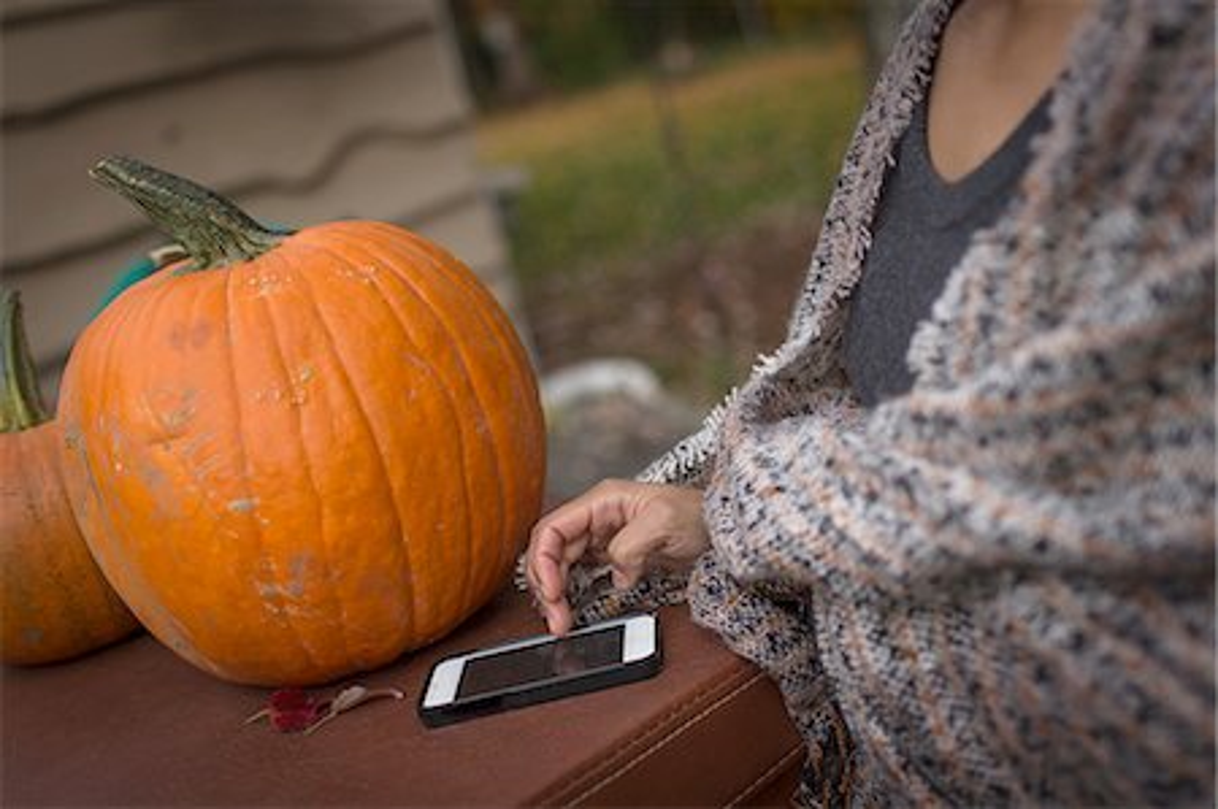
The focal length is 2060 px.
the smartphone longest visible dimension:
11.8 centimeters.
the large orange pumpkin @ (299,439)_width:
23.2 centimeters.
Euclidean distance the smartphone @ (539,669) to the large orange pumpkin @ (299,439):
16.0 centimeters.
